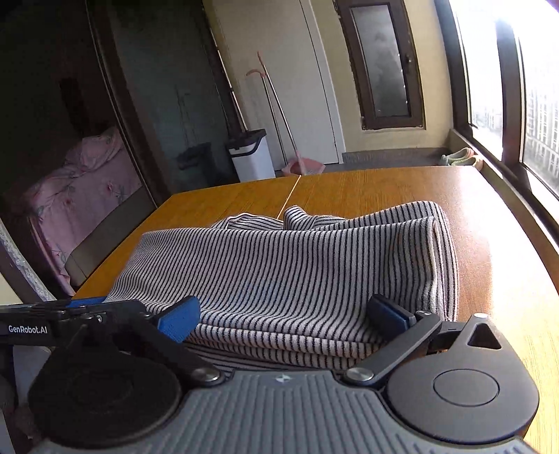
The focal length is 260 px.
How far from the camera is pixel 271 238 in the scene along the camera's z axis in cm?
18.2

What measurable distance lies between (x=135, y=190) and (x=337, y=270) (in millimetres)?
1873

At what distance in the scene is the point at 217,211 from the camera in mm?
370

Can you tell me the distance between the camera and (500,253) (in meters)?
0.173

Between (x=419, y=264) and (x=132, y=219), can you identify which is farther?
(x=132, y=219)

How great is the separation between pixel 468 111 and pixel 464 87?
167 mm

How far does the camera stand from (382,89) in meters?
1.482

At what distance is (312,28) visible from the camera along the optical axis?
127.5 centimetres

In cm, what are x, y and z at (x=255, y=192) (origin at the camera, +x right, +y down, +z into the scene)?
(-4.1, -6.8, 39.1)

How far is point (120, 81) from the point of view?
818 mm

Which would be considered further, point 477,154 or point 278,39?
point 278,39

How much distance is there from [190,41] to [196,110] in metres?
0.548

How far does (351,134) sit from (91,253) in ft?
6.351

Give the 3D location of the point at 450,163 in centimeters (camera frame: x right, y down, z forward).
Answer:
(90.8, -39.8, 114.8)

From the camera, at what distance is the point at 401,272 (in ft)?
0.437

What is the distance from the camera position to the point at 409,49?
1218 millimetres

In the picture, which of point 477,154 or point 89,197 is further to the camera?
point 89,197

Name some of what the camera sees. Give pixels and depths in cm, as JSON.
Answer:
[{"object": "white bin", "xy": [250, 154], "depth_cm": 141.7}, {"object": "bed", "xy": [70, 196], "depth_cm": 111.5}]
